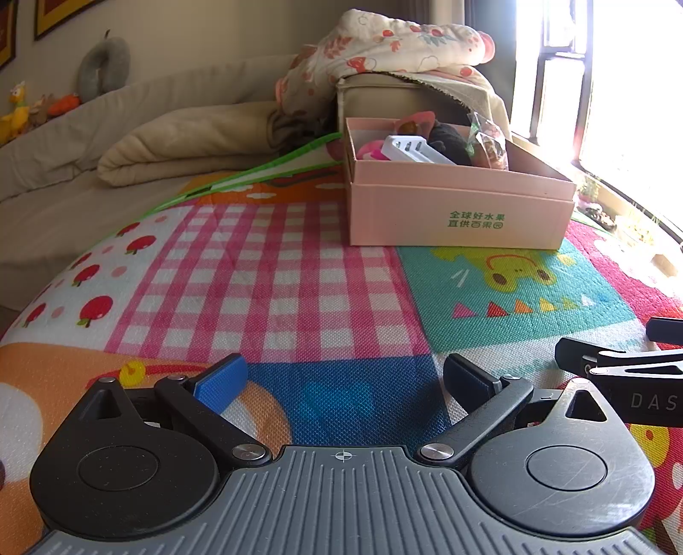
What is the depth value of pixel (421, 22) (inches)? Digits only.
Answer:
24.1
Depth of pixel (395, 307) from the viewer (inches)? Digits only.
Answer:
7.5
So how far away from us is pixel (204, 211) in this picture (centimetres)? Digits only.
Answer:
29.1
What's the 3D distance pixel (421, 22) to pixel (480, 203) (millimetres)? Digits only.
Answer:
739
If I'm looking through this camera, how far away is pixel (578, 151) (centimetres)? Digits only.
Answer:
193.8
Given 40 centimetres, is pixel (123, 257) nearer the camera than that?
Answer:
yes
